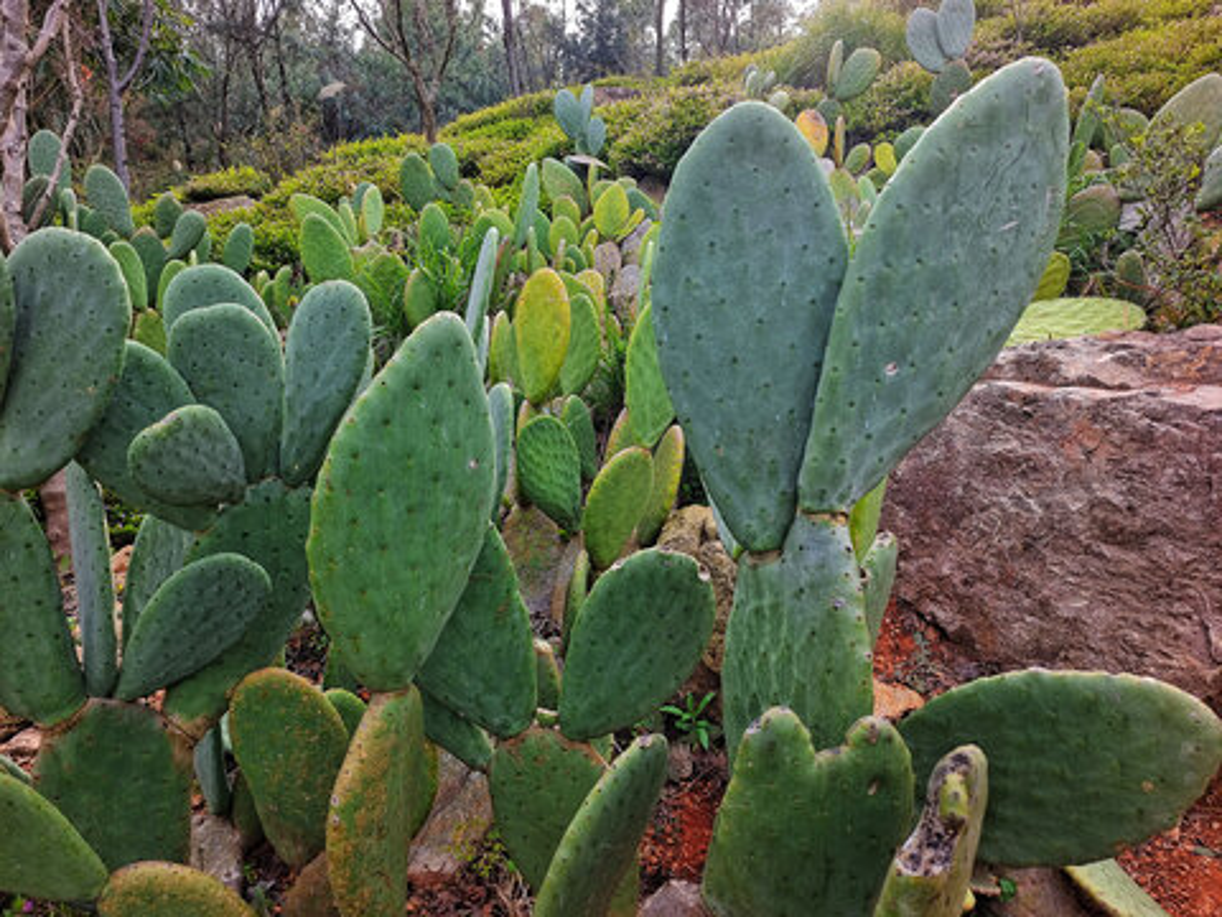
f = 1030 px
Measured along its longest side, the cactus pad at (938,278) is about 37.1 cm.
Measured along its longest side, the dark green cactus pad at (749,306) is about 34.3 cm.
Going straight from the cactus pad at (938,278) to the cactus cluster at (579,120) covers 336.4 cm.
